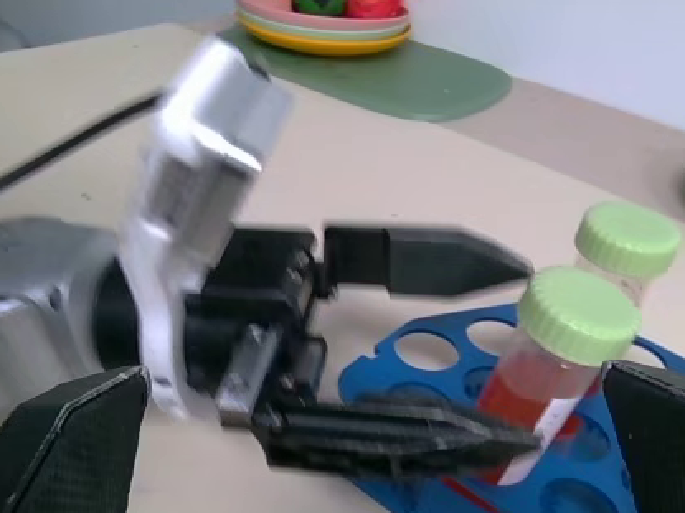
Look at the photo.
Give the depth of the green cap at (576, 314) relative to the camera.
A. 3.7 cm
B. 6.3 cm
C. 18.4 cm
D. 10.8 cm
C
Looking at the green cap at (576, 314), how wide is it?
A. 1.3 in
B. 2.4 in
A
